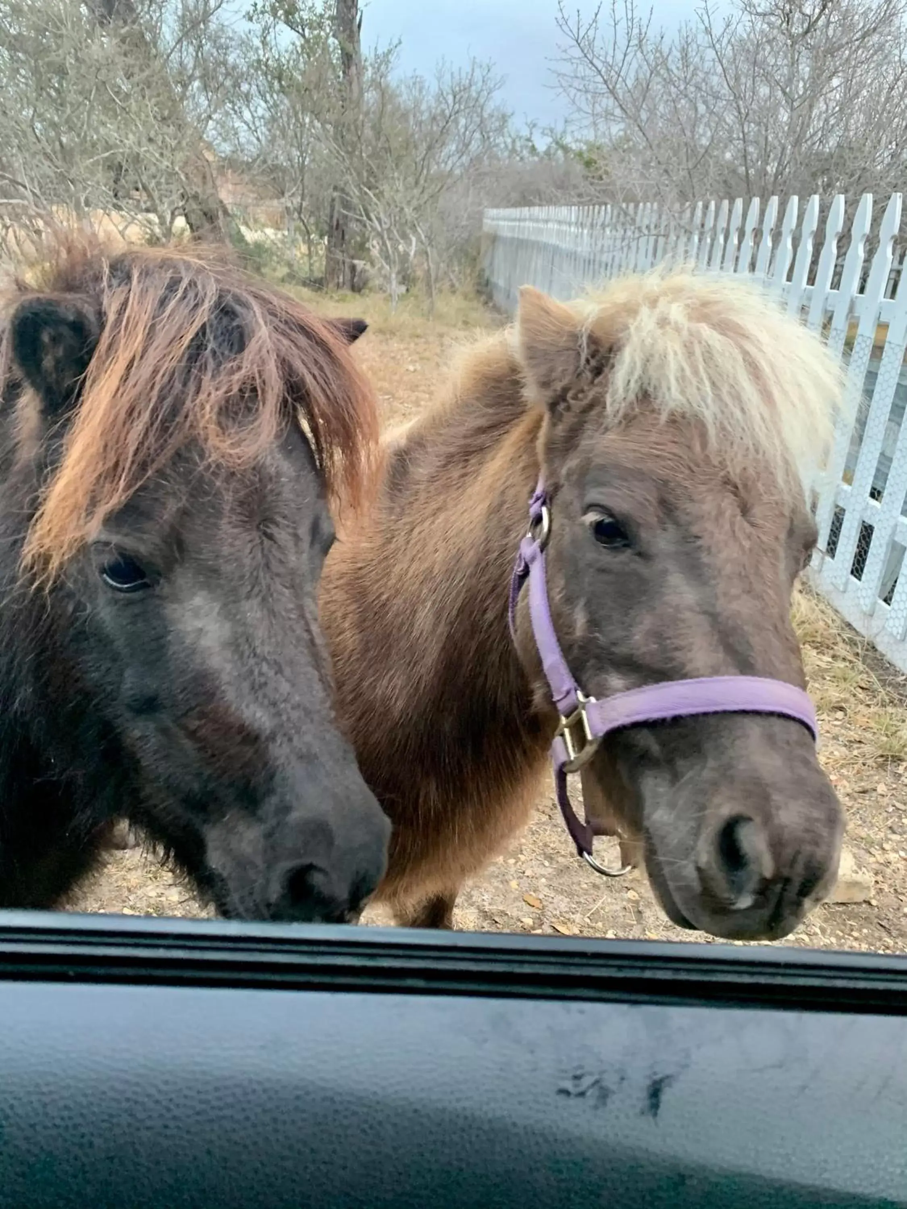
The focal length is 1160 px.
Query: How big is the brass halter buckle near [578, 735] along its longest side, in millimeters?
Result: Roughly 51 mm.
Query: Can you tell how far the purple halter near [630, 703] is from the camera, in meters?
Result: Roughly 0.669 m.
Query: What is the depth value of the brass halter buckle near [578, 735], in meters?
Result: Roughly 0.724 m.
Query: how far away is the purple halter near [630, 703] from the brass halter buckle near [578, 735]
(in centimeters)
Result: Roughly 6.5 cm.
